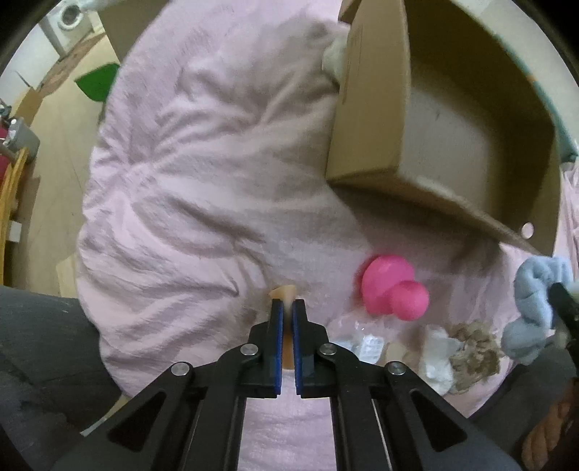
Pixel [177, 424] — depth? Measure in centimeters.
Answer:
4.3 cm
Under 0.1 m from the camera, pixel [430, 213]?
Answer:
nope
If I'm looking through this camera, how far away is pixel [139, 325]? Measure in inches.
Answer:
4.8 in
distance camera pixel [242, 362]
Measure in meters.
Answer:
0.070 m
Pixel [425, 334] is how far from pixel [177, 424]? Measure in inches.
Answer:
7.1 in
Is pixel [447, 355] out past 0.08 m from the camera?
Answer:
yep
